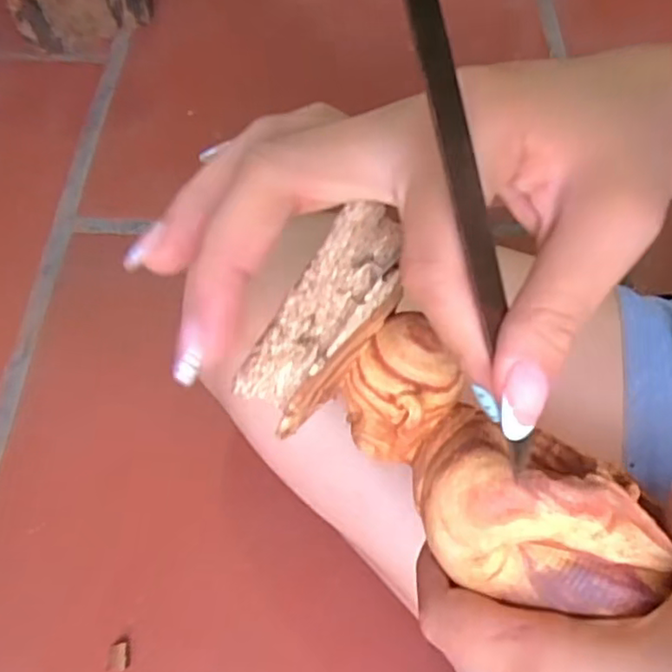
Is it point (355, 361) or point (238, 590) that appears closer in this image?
point (355, 361)

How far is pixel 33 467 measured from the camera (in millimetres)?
490

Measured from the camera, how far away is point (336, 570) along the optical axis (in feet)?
1.42

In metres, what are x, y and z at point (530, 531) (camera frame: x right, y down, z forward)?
(0.060, 0.060, 0.191)

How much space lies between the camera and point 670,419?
31.6cm

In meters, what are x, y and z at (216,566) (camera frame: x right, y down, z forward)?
(-0.081, 0.159, 0.444)

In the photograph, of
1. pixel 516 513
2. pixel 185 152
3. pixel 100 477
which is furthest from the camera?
pixel 185 152

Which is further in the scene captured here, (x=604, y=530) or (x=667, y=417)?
(x=667, y=417)

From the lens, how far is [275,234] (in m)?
0.16

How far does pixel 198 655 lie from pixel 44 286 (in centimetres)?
34.4

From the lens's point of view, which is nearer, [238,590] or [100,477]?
[238,590]

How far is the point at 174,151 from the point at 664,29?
0.76 m

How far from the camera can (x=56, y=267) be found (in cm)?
59.3

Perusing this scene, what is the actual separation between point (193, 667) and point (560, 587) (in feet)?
0.99

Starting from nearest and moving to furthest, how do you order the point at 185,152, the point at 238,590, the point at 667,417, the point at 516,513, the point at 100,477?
1. the point at 516,513
2. the point at 667,417
3. the point at 238,590
4. the point at 100,477
5. the point at 185,152

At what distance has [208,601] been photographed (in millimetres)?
432

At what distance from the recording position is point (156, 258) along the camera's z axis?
0.556ft

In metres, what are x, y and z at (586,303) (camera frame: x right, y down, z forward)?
(0.062, -0.008, 0.153)

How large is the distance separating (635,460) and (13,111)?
710 millimetres

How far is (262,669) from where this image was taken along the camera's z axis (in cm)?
40.5

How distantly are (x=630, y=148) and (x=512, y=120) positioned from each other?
0.104 ft

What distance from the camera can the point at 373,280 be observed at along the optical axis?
0.20 meters

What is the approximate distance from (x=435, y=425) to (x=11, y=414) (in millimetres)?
417
